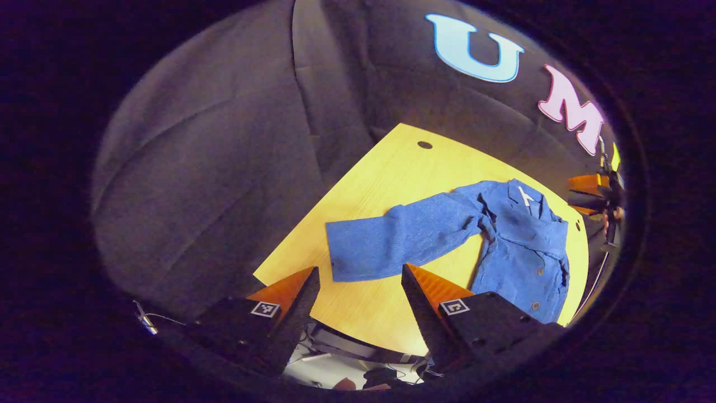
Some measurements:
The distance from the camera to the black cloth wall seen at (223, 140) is 37.9 cm.
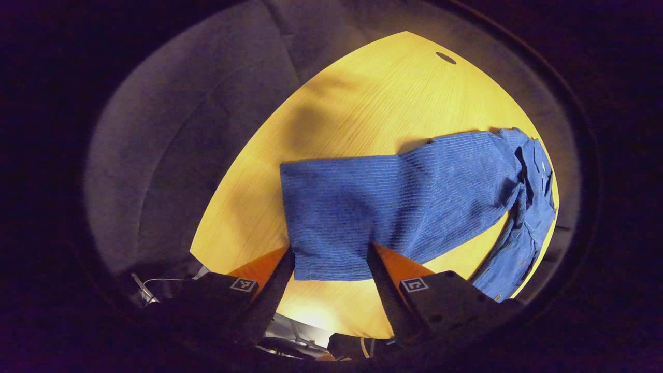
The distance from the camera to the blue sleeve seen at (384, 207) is 15.9 cm.
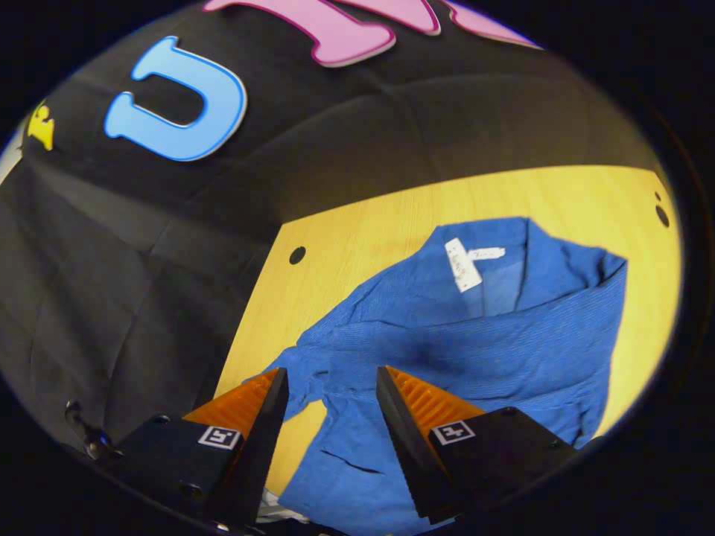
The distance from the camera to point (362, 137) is 33.9 cm.
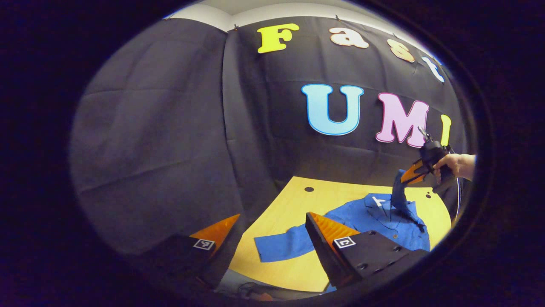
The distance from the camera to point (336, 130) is 64.1 cm.
